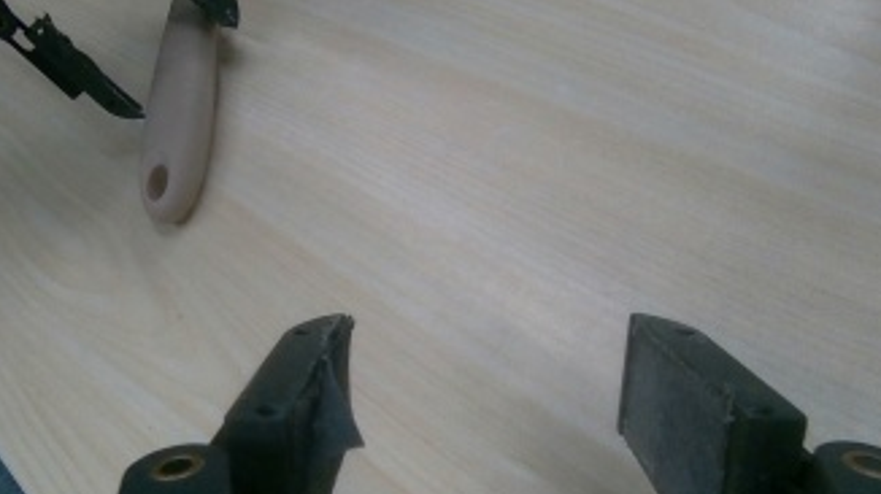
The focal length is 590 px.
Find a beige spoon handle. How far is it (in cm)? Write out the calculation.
Location: (182, 98)
Endpoints: (150, 105), (211, 113)
Span in the image = √((211 - 150)² + (113 - 105)²) = 62 px
Real span ≈ 2.3 cm
Distance = focal length × real span / span in the image = 590 × 2.3 / 62 = 21.9 cm
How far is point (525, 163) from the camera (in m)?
0.180
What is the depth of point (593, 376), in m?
0.149
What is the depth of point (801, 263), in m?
0.147
